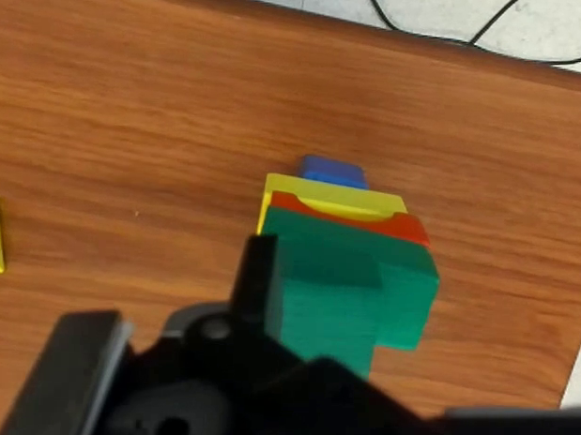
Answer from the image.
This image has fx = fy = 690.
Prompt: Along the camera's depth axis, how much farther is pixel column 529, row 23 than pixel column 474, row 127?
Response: 74.1 centimetres

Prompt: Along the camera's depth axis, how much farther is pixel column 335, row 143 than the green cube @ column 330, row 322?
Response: 13.8 centimetres

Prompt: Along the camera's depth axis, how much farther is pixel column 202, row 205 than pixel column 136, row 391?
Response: 24.2 centimetres

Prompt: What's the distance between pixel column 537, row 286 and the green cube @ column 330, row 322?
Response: 20.7 centimetres

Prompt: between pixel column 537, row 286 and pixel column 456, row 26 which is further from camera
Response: pixel column 456, row 26

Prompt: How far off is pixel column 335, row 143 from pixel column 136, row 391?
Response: 24.4 centimetres

